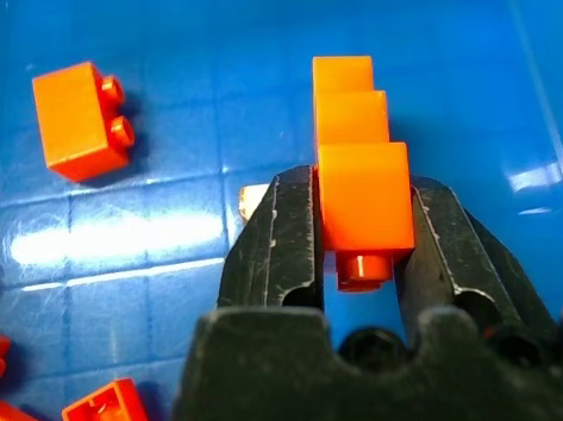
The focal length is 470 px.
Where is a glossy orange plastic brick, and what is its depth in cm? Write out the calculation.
Position in the image: (87, 140)
Edges: (70, 66), (96, 175)
Apparent span = sqrt((96 - 70)^2 + (175 - 66)^2) = 112 px
Real span ≈ 3.4 cm
Depth = focal length * real span / apparent span = 470 * 3.4 / 112 = 14.3 cm
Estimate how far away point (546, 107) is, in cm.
14.6
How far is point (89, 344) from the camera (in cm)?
13.1
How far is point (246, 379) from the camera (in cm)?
5.1
